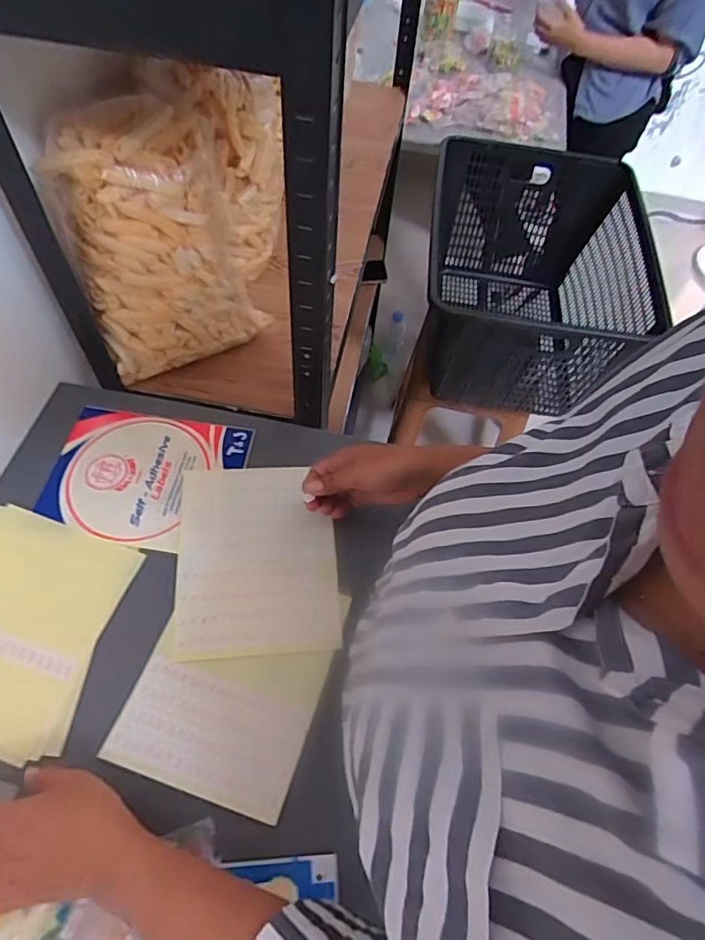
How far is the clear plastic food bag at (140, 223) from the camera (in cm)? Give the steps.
Endpoints: (105, 100), (198, 361)
Actual size: about 31.4 cm
Apparent size = sqrt((198 - 105)^2 + (361 - 100)^2) = 277 px
Focal length: about 560 px
Depth = focal length * actual size / apparent size = 560 * 31.4 / 277 = 63.5 cm
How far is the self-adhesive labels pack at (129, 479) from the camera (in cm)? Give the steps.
Endpoints: (68, 436), (246, 465)
Actual size: about 20.5 cm
Apparent size = sqrt((246 - 68)^2 + (465 - 436)^2) = 180 px
Depth = focal length * actual size / apparent size = 560 * 20.5 / 180 = 63.8 cm
